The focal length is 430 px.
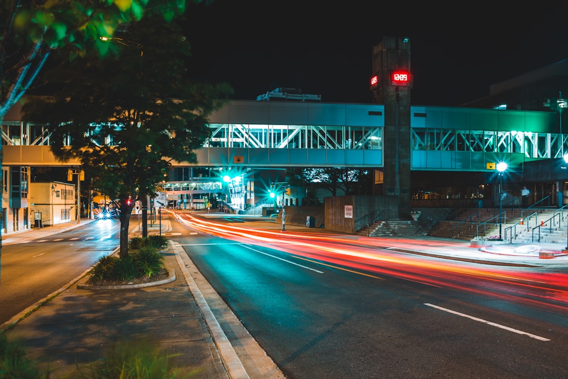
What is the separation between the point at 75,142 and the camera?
1315 centimetres

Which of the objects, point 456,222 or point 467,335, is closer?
point 467,335

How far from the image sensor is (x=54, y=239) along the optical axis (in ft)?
125

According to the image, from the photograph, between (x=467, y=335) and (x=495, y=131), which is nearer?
(x=467, y=335)

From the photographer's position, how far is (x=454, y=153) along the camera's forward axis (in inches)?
1695

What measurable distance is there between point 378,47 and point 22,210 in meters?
43.4

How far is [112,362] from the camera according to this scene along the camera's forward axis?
16.5 ft

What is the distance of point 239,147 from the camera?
133ft

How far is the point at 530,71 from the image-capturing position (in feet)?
217

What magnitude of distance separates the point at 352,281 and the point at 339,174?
45.7m

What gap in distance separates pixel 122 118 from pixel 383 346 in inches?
409

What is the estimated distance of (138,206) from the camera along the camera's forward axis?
118 feet

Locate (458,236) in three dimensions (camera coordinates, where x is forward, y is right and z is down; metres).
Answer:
(33.72, 13.60, 3.63)

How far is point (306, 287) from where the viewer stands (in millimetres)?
13172

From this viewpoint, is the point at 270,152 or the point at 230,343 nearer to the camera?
the point at 230,343

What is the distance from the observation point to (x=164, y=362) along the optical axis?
221 inches

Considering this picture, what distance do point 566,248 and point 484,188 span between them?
2660 cm

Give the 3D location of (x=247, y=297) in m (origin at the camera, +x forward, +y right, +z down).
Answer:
(11.78, -1.00, 2.95)

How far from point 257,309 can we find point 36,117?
8.43 m

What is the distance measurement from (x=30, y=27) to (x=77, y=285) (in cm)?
1049

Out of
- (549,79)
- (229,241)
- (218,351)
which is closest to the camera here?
(218,351)

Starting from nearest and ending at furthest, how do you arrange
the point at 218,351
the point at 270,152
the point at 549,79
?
the point at 218,351 → the point at 270,152 → the point at 549,79

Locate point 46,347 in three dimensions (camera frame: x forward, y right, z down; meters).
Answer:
(6.83, -3.75, 2.49)
